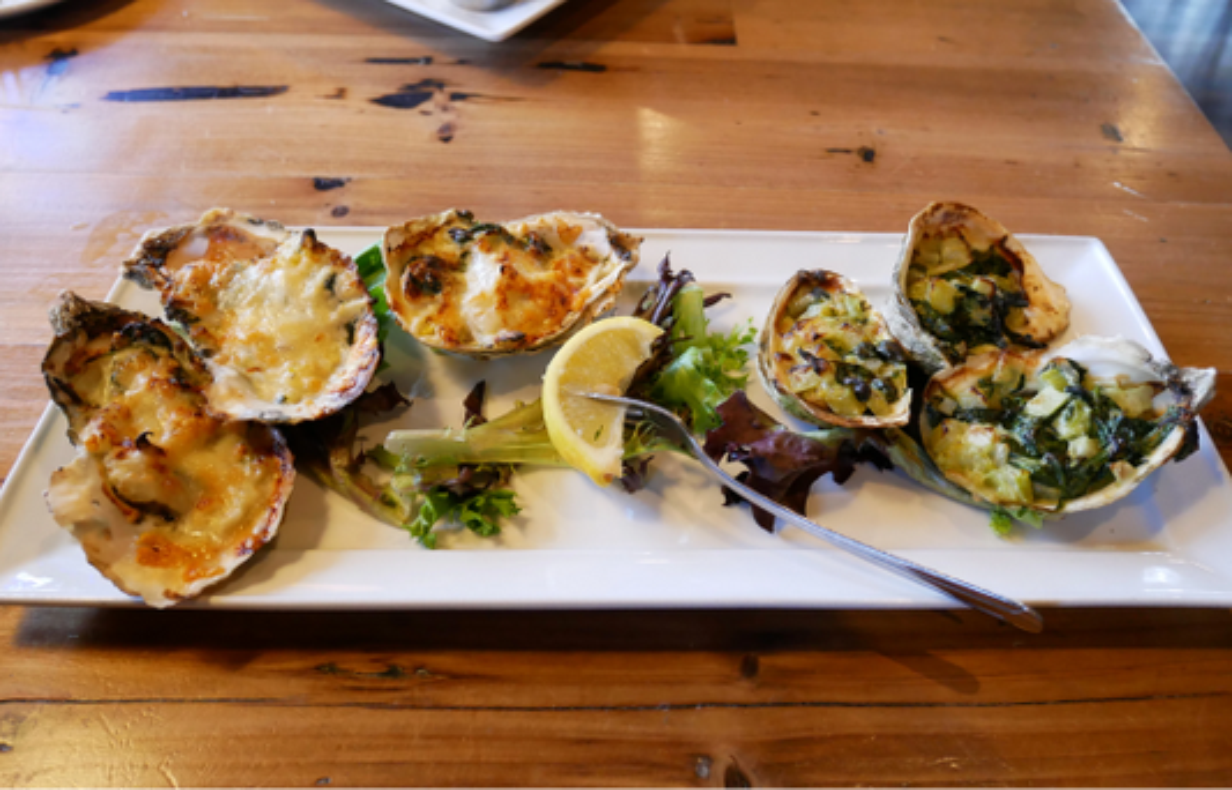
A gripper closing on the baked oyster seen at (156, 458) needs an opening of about 0.07m.
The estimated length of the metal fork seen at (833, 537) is 0.14m.
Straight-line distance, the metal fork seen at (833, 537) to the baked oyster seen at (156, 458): 0.19m.
